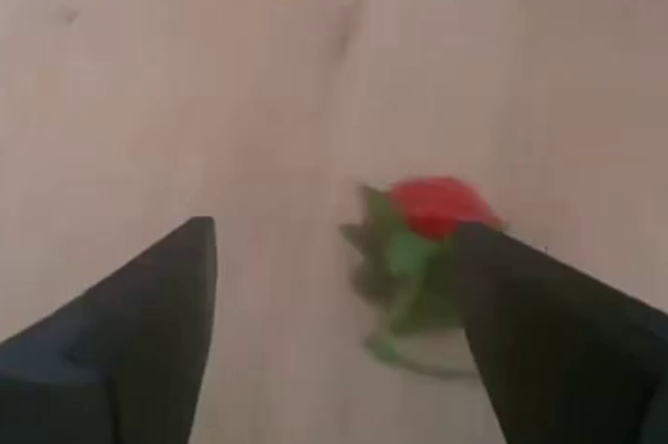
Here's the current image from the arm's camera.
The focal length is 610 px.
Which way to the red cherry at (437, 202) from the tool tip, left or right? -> right
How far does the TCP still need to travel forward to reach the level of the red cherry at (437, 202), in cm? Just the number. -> 3.6
